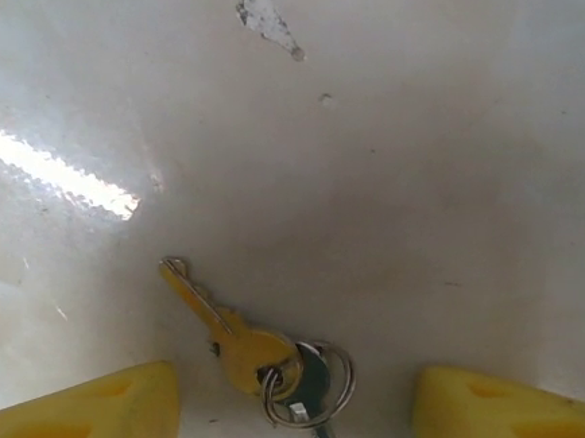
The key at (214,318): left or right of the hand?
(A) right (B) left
B
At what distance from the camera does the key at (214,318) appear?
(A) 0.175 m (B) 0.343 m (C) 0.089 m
C
